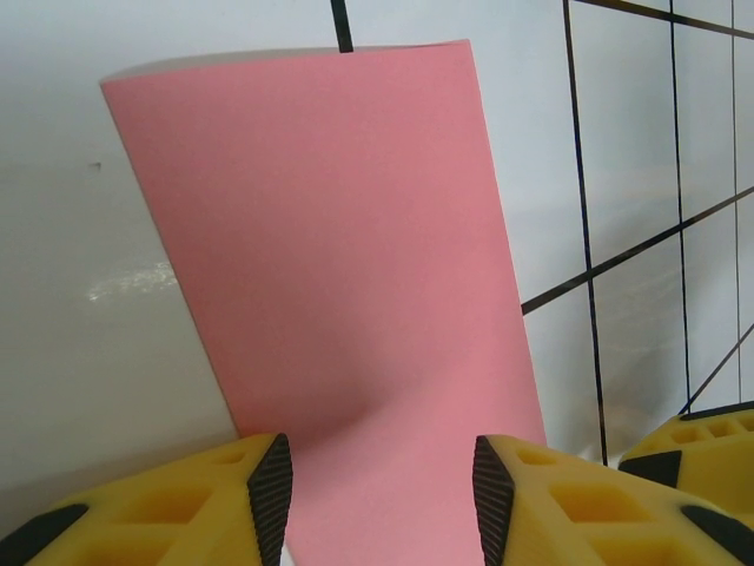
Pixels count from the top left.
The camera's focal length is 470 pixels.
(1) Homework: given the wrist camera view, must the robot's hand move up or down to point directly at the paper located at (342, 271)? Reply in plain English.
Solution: To line up on the paper, the camera view shows the gripper should go up.
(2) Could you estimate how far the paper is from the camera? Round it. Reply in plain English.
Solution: The picture puts the paper at a depth of 11 cm.
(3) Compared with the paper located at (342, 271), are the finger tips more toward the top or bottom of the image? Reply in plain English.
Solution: The finger tips are closer to the bottom edge than the paper located at (342, 271).
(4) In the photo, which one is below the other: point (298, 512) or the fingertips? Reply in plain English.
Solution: Point (298, 512) appears below the fingertips in the photo.
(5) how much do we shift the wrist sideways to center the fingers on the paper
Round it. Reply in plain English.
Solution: Lining my fingers up with the paper takes a sideways move of 1 cm left.
